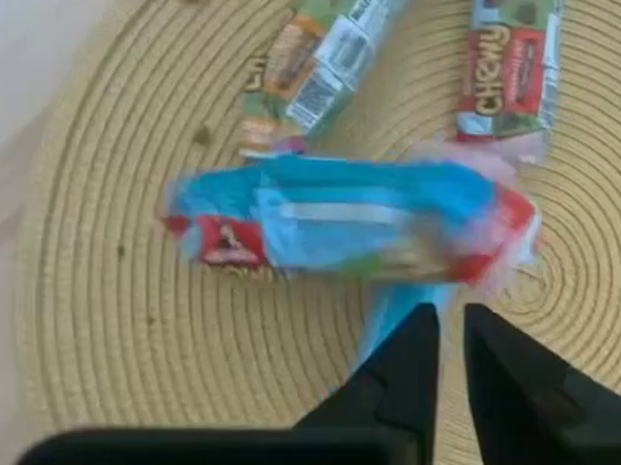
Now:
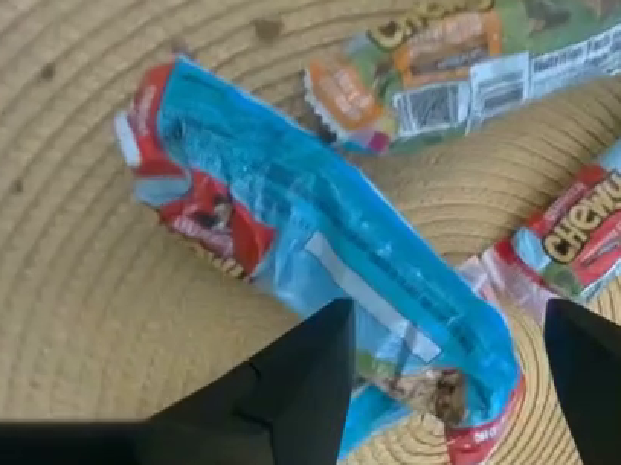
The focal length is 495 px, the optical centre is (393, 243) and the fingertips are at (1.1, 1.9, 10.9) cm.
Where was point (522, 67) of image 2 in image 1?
[347, 25]
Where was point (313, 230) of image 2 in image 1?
[281, 203]
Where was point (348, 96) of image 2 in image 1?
[257, 132]
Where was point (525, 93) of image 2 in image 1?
[366, 36]
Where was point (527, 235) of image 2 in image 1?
[464, 116]
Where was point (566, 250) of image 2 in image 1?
[494, 102]
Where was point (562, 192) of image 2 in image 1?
[466, 69]
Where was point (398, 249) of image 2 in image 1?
[328, 169]
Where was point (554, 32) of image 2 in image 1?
out of view
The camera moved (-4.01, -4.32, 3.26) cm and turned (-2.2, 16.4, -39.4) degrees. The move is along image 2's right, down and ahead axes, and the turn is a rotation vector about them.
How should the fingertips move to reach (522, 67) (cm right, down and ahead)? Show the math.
Same point in image 1: (347, 25)
Lens distortion: small
Corrected for the turn = (347, 25) rotated by (2.2, -16.4, 39.4) degrees = (373, -29)
Parallax in x = 373 - 522 = -149 px
Pixels from centre = 373 - 393 = -20 px
Depth = (focal length × move right - pixels from centre × move ahead) / parallax = (495 × (-4.01) - (-20) × 3.26) / (-149) = (-1984.95 - (-65.2)) / (-149) = -1919.75 / (-149) = 12.9 cm
Right of the camera = (x - centre x) × depth / focal length = (522 - 393) × 12.9 / 495 = 3.4 cm
Down from the camera = (y - centre y) × depth / focal length = (67 - 243) × 12.9 / 495 = -4.6 cm
Offset = (right, down, depth) - fingertips = (3.4, -4.6, 12.9) - (1.1, 1.9, 10.9) = (2.3, -6.5, 2.0) cm
Is that point where the fingertips would close? no
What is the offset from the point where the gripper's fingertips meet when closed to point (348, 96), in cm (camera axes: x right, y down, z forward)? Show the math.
Same point in image 1: (257, 132)
Lens distortion: small
Corrected for the turn = (257, 132) rotated by (2.2, -16.4, 39.4) degrees = (223, -18)
Parallax in x = 223 - 348 = -125 px
Pixels from centre = 223 - 393 = -170 px
Depth = (focal length × move right - pixels from centre × move ahead) / parallax = (495 × (-4.01) - (-170) × 3.26) / (-125) = (-1984.95 - (-554.2)) / (-125) = -1430.75 / (-125) = 11.4 cm
Right of the camera = (x - centre x) × depth / focal length = (348 - 393) × 11.4 / 495 = -1.0 cm
Down from the camera = (y - centre y) × depth / focal length = (96 - 243) × 11.4 / 495 = -3.4 cm
Offset = (right, down, depth) - fingertips = (-1.0, -3.4, 11.4) - (1.1, 1.9, 10.9) = (-2.1, -5.3, 0.5) cm
Is that point where the fingertips would close? no
